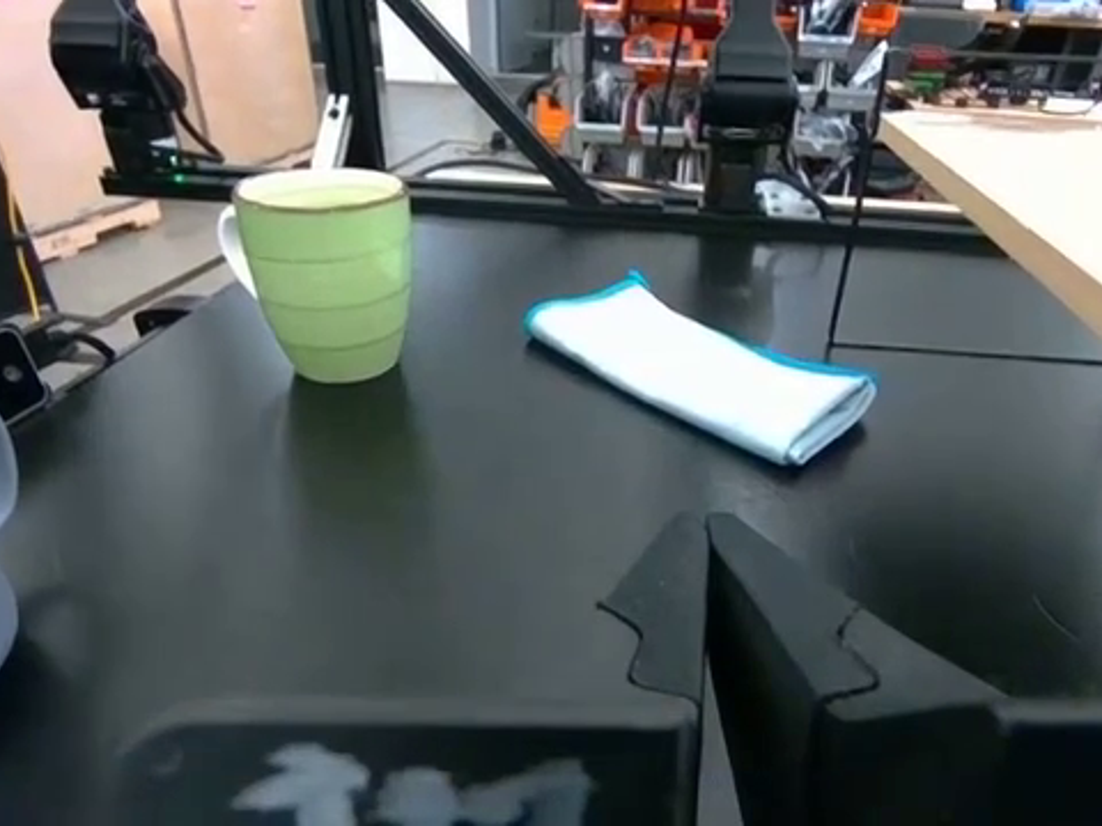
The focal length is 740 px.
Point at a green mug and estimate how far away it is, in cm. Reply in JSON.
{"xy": [315, 221], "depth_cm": 38.0}
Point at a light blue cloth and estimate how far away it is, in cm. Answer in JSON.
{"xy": [774, 402], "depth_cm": 41.7}
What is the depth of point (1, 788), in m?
0.224
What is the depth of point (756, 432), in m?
0.394
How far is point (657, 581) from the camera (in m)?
0.079
